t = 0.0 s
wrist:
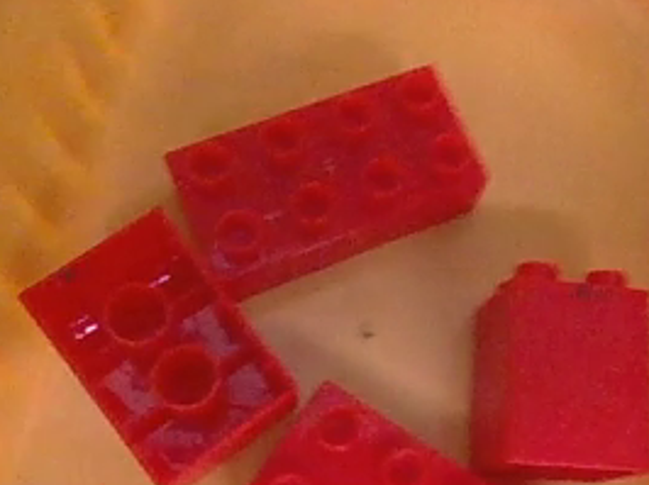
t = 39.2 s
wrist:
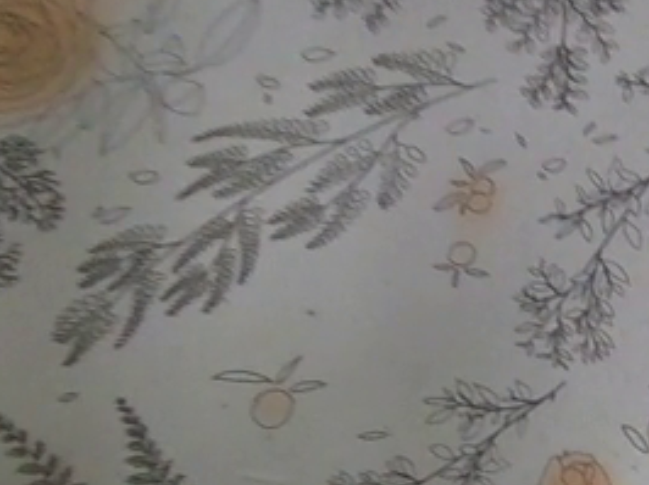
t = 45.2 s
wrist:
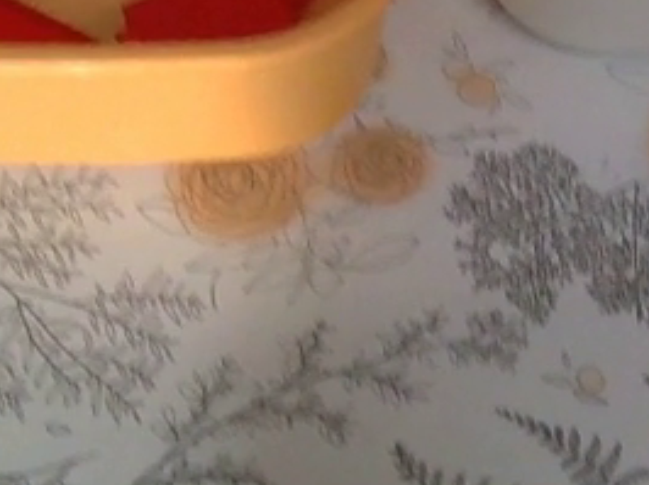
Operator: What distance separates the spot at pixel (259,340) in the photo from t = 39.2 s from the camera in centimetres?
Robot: ~20.7 centimetres.
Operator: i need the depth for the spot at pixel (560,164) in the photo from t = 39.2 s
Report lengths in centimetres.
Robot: ~21.5 centimetres.
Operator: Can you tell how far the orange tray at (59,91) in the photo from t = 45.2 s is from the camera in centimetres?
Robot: ~23.8 centimetres.
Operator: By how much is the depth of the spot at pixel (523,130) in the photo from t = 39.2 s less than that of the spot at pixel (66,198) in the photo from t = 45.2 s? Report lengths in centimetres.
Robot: 6.8 centimetres.
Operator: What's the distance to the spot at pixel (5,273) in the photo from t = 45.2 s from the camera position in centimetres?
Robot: ~27.5 centimetres.
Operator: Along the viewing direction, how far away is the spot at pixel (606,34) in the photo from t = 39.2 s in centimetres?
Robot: ~22.4 centimetres.
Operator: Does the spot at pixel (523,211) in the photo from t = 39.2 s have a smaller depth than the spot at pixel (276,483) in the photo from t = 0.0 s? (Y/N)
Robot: N.
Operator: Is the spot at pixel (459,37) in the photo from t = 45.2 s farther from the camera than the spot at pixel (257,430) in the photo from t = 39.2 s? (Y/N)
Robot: Y.
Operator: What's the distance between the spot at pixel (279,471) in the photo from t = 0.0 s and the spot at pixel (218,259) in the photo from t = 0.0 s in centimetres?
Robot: ~4.5 centimetres.
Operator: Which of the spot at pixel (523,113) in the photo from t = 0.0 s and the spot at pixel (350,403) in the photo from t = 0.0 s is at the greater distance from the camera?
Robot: The spot at pixel (523,113) in the photo from t = 0.0 s.
